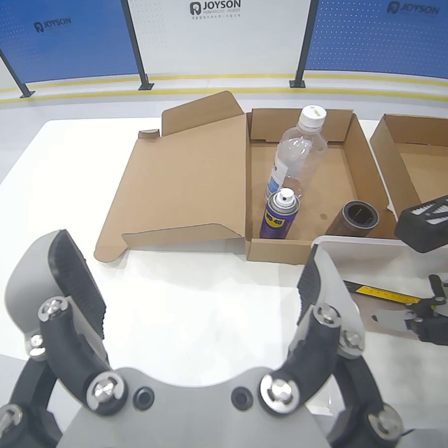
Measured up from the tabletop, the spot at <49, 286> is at 11.2 inches.
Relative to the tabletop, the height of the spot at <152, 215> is 1.0 inches.
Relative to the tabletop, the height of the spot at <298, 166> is 4.7 inches.
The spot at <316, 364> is 11.2 inches above the tabletop.
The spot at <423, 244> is 6.8 inches above the tabletop.
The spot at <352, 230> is 2.5 inches above the tabletop.
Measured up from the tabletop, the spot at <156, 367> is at 0.0 inches.
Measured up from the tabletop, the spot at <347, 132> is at 1.3 inches.
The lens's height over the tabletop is 14.4 inches.
